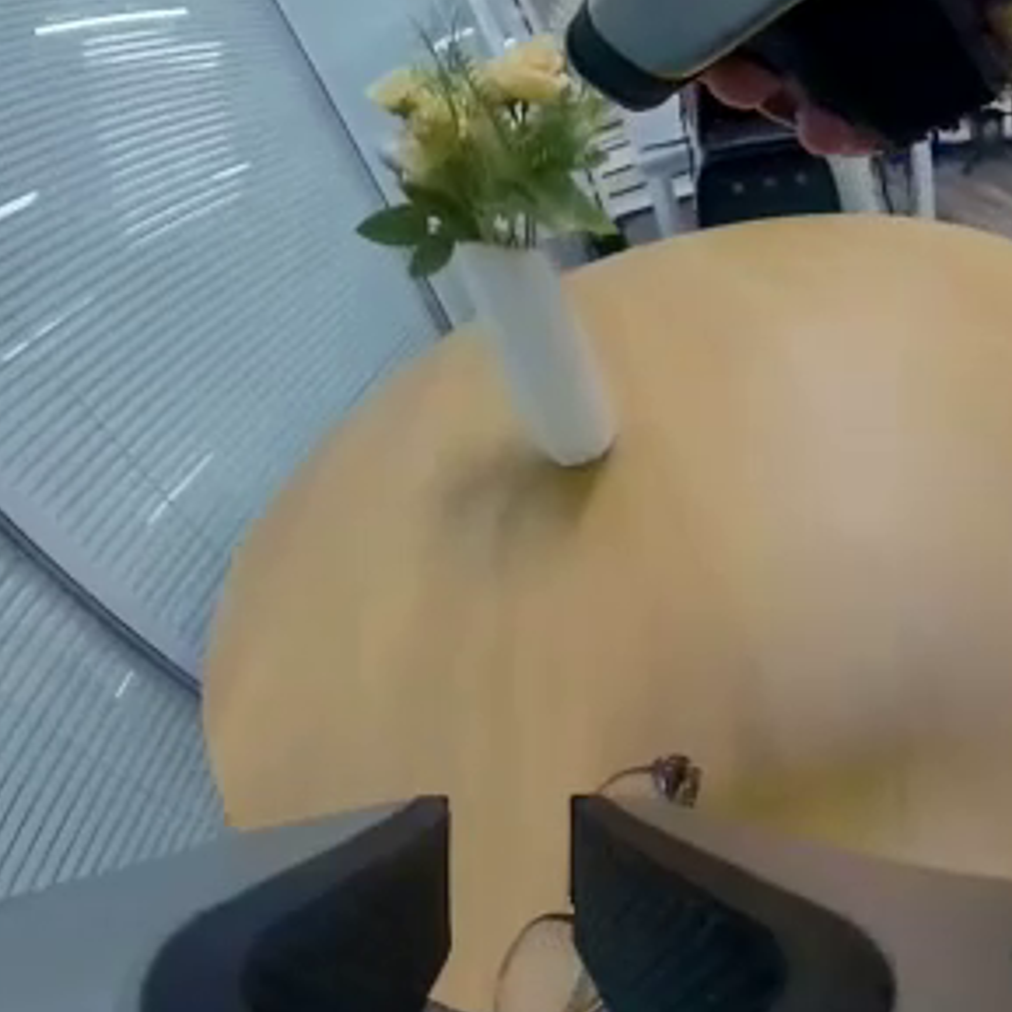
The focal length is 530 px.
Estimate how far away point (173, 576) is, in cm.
65.8
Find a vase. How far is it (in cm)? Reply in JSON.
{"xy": [516, 288], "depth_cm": 33.3}
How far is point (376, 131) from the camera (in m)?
1.102
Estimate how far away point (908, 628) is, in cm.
22.0
